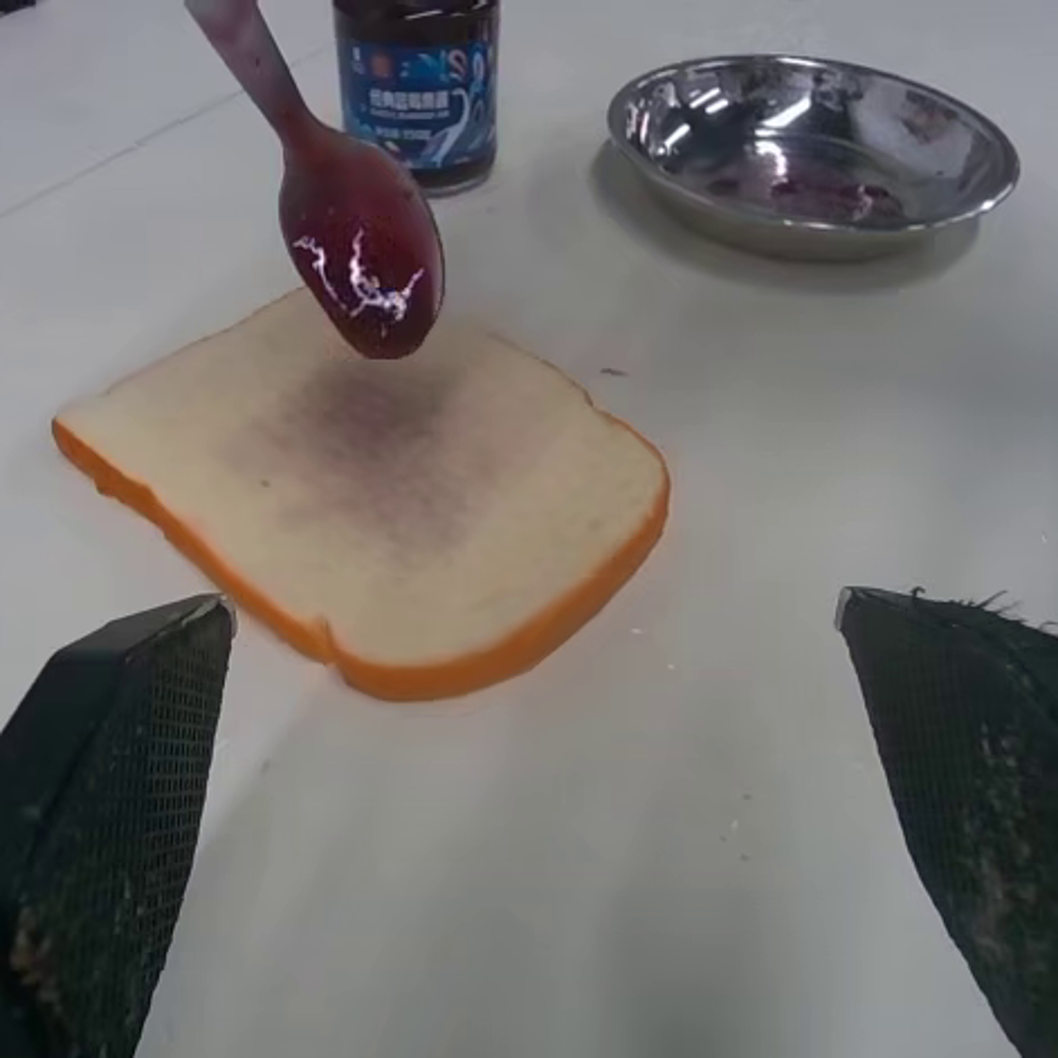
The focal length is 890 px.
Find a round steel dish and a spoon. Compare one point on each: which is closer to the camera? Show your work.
Round steel dish: pixel (812, 151), depth ≈ 34.5 cm
Spoon: pixel (335, 196), depth ≈ 15.4 cm
Compare the depths: 15.4 < 34.5
Answer: spoon
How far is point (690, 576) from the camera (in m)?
0.21
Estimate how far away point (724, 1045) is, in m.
0.14
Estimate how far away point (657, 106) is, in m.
0.34
